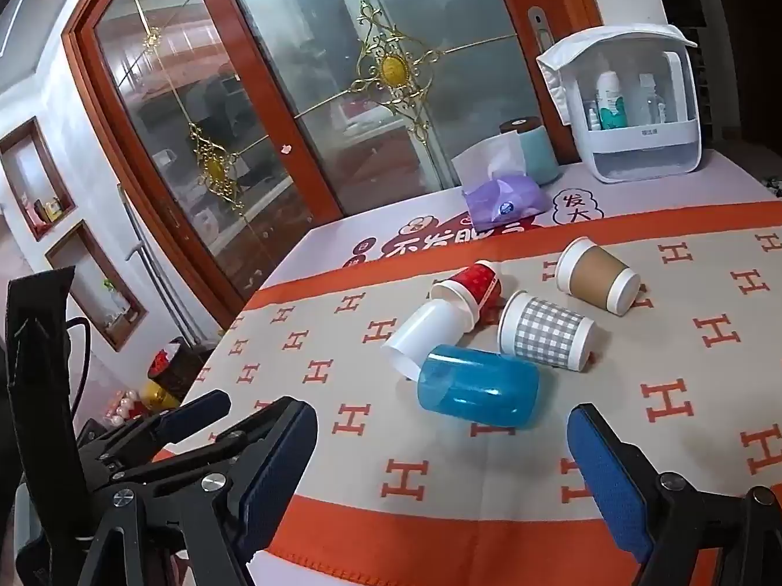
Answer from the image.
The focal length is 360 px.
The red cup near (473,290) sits 434 mm from the camera.
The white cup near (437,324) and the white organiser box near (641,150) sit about 541 mm from each other.
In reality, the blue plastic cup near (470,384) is 69 mm wide.
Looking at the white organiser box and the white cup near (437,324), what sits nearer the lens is the white cup.
